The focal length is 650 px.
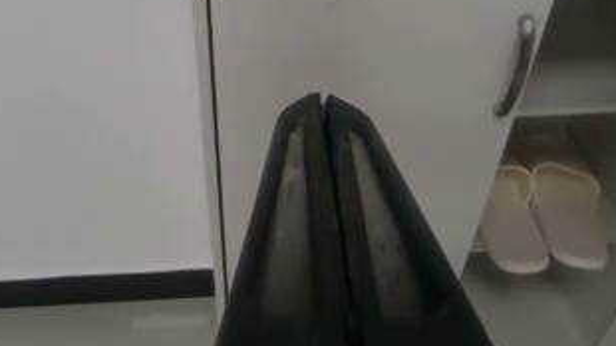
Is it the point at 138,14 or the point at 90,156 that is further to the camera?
the point at 90,156

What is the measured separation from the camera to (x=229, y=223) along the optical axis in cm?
61.4

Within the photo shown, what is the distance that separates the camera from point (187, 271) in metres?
1.164

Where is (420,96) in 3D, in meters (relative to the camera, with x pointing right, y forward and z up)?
(0.093, 0.547, 0.064)

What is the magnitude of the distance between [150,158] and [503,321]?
606mm

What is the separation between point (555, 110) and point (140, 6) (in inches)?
19.58

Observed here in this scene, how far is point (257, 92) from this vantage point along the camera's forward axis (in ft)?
1.683

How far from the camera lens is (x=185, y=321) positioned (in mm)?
1180

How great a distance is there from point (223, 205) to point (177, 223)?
51.7cm

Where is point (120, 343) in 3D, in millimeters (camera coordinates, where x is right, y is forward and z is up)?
(-332, 1143, -300)

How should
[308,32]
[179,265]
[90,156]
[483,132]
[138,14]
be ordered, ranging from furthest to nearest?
1. [179,265]
2. [90,156]
3. [138,14]
4. [483,132]
5. [308,32]

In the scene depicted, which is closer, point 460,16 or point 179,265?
point 460,16

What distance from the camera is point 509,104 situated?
22.01 inches

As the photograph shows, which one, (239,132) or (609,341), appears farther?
(609,341)

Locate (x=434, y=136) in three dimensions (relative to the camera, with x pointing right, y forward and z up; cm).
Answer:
(11.2, 58.5, 3.3)

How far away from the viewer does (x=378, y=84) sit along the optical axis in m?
0.529

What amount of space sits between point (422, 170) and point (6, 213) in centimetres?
71.6

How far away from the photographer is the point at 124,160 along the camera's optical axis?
97.0cm

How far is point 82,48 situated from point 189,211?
13.62 inches

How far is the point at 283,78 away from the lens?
50.8 cm

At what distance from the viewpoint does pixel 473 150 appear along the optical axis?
1.989ft

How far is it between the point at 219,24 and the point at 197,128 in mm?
468

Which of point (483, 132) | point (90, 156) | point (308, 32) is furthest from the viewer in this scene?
point (90, 156)
